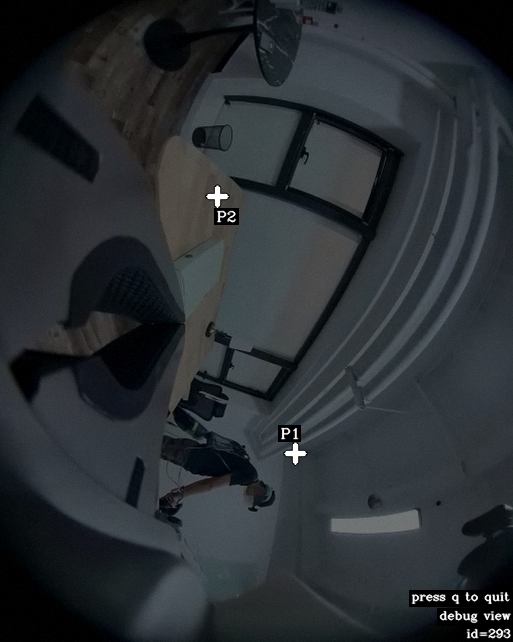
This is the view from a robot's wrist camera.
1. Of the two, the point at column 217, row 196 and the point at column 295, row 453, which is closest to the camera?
The point at column 217, row 196 sits closer.
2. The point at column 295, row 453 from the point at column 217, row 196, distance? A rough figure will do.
The distance is about 3.9 metres.
